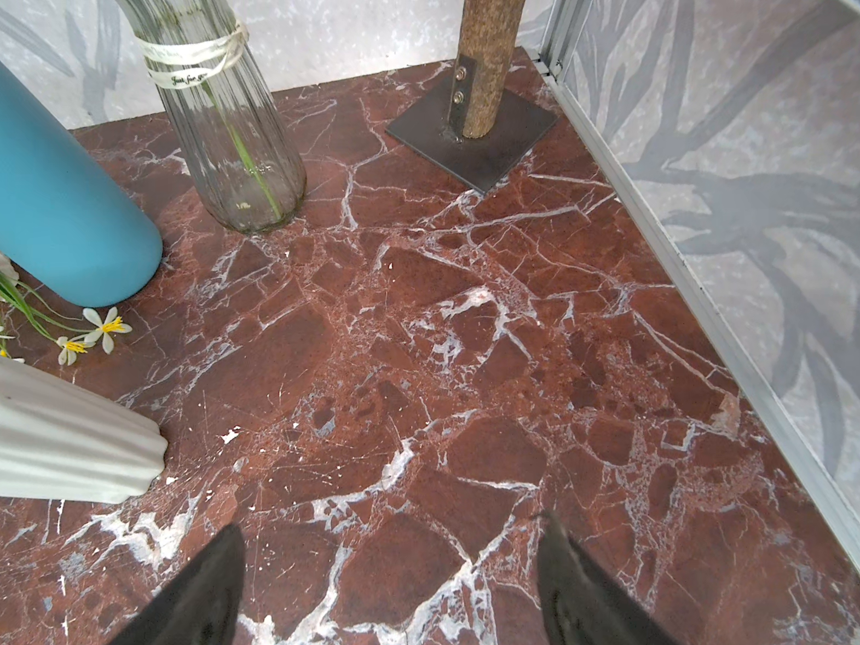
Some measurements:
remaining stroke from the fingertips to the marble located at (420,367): 21 cm.
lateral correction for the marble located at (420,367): Right.
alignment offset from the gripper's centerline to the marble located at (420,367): Right 2 cm / down 8 cm.
